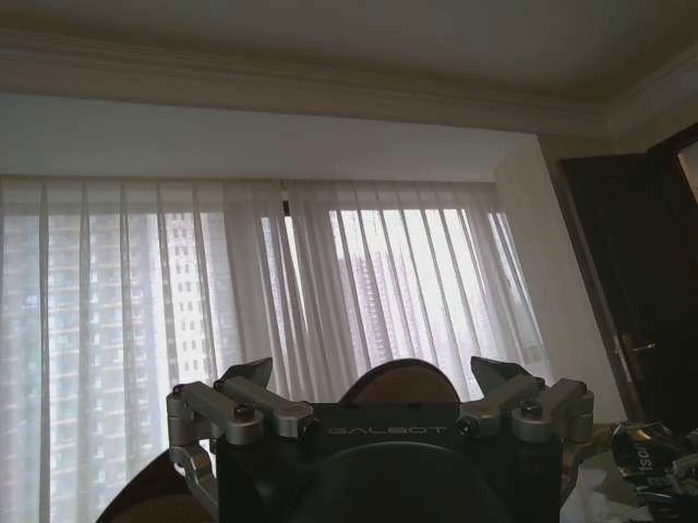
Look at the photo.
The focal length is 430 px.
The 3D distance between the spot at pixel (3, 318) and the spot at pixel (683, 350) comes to 3.36 m.
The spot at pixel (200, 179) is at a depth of 2.54 m.
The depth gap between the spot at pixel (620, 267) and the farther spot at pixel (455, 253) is 0.94 m.
